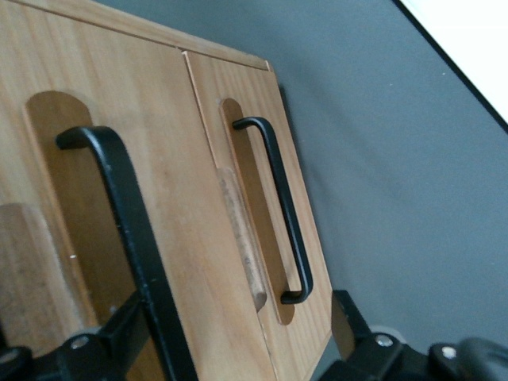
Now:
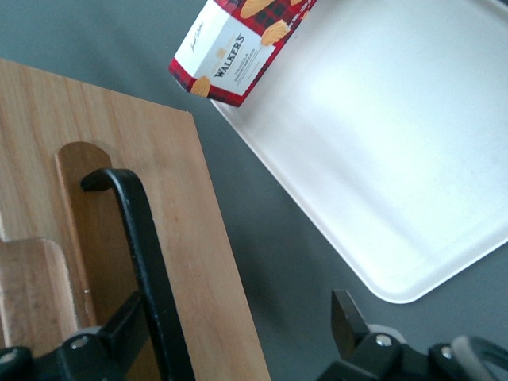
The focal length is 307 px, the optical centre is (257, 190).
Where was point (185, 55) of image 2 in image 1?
out of view
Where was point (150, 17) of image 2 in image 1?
out of view
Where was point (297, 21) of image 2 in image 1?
out of view
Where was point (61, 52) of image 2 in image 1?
out of view
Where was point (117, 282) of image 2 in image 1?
moved
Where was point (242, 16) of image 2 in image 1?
out of view
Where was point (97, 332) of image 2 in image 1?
on the gripper
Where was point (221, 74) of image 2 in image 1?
out of view
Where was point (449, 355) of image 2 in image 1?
on the gripper
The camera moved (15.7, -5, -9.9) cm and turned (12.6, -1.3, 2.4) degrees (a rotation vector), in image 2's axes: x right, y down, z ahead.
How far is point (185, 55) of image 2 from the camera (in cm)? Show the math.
Match in image 1: out of view, so can't triangulate
Estimated depth: about 33.2 cm
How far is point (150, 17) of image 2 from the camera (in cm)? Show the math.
Match in image 1: out of view, so can't triangulate
Estimated depth: about 50.4 cm
